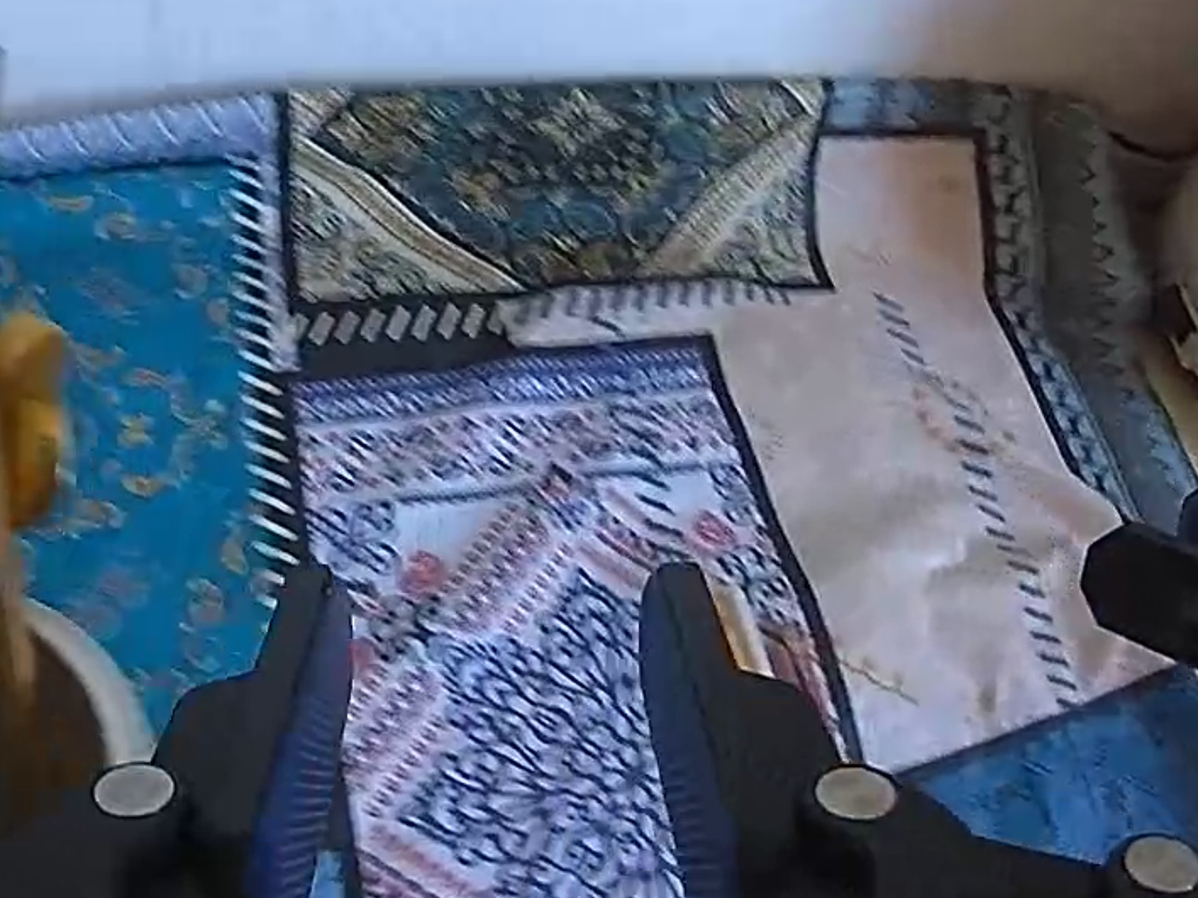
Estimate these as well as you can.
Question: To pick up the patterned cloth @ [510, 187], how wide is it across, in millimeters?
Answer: 84 millimeters

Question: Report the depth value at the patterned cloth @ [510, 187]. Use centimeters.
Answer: 45.2 centimeters

